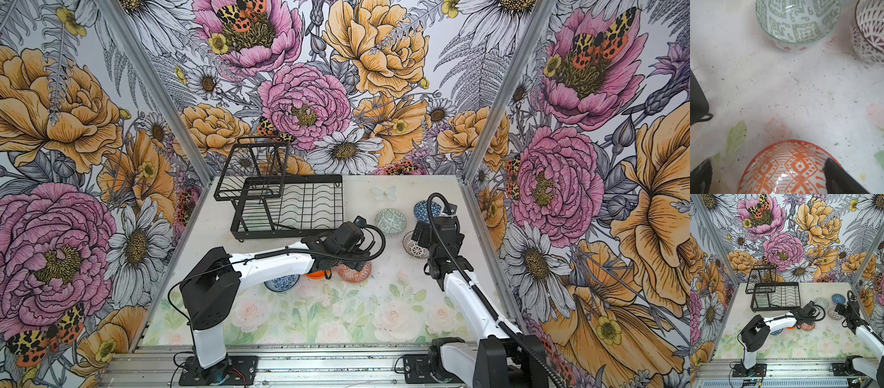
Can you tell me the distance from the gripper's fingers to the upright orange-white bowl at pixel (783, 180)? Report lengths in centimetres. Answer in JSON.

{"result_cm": 9.1}

